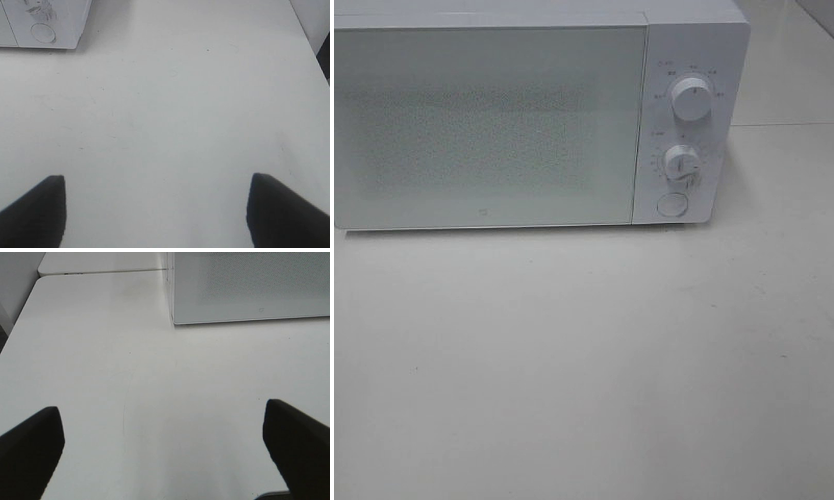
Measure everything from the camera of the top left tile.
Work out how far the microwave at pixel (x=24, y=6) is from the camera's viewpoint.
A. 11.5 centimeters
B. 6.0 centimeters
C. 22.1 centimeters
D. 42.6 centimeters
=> D.
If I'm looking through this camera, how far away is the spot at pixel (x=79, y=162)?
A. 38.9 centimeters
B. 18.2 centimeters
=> A.
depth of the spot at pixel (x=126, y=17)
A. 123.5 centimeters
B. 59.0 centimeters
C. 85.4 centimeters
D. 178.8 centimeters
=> B.
